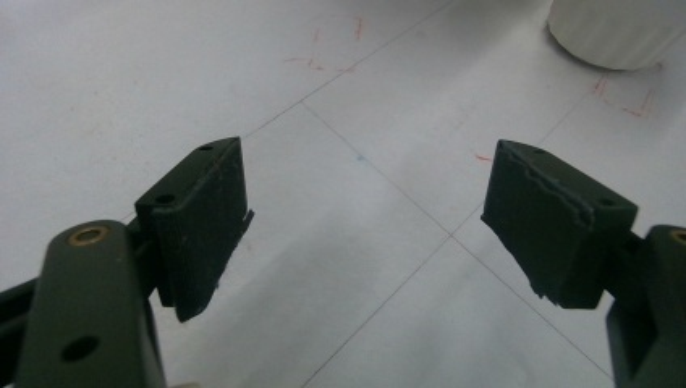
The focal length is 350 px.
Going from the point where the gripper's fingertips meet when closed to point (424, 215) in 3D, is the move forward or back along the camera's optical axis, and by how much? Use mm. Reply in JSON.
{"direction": "forward", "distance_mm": 38}

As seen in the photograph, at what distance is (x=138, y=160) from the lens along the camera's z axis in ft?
0.50

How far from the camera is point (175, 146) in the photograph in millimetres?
158

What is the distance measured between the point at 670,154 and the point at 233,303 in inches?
7.86

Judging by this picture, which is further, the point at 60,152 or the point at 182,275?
the point at 60,152

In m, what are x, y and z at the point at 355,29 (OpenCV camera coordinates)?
(0.007, -0.091, 0.195)

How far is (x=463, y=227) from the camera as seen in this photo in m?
0.14

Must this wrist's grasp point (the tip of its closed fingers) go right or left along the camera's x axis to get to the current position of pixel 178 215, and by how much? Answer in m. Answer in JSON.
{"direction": "left", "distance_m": 0.038}

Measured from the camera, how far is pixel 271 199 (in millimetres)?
147

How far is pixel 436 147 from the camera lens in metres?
0.16

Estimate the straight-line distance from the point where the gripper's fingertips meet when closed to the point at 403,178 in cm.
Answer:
5.1

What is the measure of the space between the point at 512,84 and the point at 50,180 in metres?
0.22

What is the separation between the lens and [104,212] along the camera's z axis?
0.467 feet

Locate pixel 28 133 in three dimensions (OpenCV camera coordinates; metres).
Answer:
(-0.143, -0.028, 0.158)

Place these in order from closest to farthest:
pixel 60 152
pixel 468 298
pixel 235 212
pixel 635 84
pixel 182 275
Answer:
pixel 182 275 → pixel 235 212 → pixel 468 298 → pixel 60 152 → pixel 635 84

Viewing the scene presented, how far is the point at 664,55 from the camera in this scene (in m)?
0.18

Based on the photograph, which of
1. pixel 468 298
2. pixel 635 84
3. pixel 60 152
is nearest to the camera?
pixel 468 298

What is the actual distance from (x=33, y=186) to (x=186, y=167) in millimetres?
108

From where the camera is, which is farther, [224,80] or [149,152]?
[224,80]

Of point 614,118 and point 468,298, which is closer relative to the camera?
point 468,298

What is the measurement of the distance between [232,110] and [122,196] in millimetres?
61

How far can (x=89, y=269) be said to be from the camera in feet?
0.21

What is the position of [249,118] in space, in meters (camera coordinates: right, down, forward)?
(-0.044, -0.036, 0.166)

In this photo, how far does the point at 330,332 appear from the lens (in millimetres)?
124

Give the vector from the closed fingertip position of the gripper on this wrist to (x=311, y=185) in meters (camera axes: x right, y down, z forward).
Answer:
(-0.018, 0.001, 0.043)

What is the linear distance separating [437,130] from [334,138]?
0.161 ft

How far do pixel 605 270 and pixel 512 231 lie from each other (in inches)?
0.97
